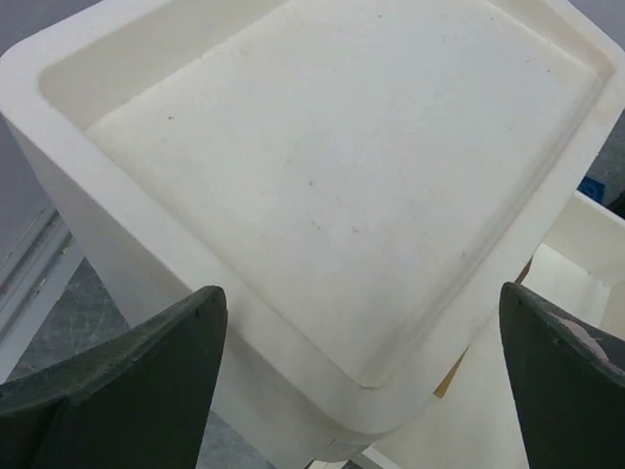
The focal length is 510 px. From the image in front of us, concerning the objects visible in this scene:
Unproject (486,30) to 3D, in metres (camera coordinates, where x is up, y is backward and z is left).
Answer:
(0.121, -0.292, -0.103)

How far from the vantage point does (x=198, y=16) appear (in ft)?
0.784

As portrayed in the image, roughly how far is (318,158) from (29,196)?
370 mm

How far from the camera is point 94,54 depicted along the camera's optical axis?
0.686 ft

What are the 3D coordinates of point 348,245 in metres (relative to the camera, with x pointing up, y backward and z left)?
(-0.004, -0.214, -0.015)

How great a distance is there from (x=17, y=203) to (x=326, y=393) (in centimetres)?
41.8

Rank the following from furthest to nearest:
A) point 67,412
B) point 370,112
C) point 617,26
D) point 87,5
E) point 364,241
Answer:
point 617,26 → point 87,5 → point 370,112 → point 364,241 → point 67,412

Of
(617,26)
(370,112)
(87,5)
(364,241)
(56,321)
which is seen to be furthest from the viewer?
(617,26)

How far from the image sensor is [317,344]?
19.3 cm

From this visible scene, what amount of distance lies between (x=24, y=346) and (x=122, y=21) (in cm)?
30.8

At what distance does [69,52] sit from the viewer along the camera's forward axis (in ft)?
0.661

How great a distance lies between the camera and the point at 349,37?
274 millimetres

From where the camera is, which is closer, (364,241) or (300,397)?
(300,397)

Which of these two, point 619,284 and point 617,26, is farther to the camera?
point 617,26

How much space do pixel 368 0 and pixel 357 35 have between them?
3.1 centimetres

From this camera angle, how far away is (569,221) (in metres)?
0.375

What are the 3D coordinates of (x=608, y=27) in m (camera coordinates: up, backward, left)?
(0.249, -0.577, -0.356)

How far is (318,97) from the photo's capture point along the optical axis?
0.823 feet

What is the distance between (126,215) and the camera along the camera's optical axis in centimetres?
18.1

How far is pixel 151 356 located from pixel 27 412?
0.105 ft

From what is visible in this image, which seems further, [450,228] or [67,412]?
[450,228]

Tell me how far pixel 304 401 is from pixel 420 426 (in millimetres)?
189

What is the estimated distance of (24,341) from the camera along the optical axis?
42.4 centimetres
